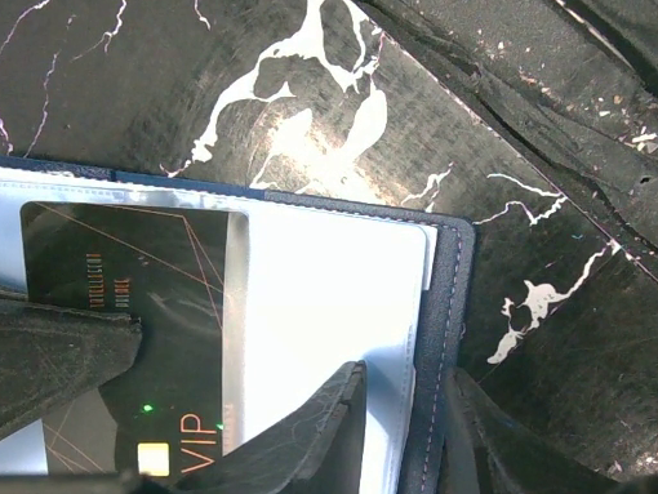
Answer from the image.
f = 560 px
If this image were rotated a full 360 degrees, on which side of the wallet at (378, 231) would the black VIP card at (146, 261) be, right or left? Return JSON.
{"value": "left"}
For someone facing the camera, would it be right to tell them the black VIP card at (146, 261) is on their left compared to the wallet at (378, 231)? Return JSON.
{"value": "no"}
